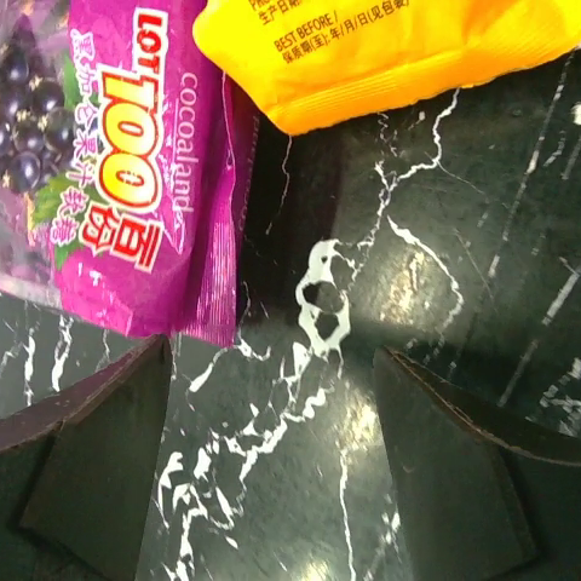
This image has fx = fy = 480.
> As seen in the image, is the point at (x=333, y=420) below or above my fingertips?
Below.
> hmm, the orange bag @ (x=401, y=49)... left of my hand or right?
Right.
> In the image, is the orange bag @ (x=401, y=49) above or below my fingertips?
Above.
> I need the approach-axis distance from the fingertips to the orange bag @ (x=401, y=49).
About 41 millimeters.
